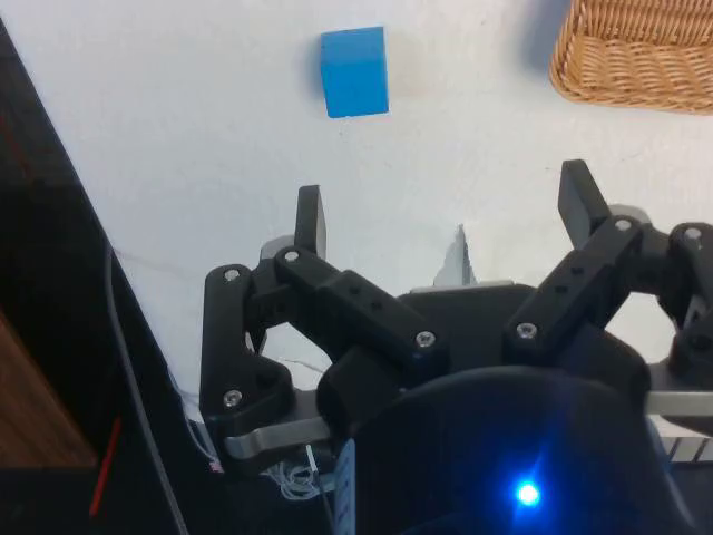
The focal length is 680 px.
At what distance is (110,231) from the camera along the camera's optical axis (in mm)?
715

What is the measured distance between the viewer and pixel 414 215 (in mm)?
693

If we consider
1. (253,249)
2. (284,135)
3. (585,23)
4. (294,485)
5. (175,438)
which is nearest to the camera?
(585,23)

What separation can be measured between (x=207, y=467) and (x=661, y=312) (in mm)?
757

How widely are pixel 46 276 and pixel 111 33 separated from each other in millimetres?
1077

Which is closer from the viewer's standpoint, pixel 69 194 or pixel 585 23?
pixel 585 23

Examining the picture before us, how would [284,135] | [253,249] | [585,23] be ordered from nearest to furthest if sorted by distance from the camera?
[585,23], [284,135], [253,249]

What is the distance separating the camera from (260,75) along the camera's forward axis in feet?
1.906

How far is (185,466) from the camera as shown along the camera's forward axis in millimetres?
1151

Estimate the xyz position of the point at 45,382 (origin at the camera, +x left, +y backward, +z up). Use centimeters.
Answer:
(44.9, -97.9, -14.8)

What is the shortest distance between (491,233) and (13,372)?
2.248ft

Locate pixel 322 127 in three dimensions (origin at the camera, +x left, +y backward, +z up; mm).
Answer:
(33, -618, 139)

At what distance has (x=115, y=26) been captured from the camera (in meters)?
0.551

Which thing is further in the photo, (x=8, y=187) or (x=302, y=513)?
(x=8, y=187)

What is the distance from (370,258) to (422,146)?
0.503ft

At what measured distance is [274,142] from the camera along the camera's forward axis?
2.067ft

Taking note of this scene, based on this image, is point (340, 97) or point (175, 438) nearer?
point (340, 97)

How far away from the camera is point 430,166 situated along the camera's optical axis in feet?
2.125

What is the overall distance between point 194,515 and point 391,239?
2.160 ft

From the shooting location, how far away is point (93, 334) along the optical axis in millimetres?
1376

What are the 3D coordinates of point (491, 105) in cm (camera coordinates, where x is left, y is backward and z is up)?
(-11.7, -60.0, 15.4)

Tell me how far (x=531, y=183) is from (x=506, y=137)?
62 mm

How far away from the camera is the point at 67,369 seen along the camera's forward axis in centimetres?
129.8
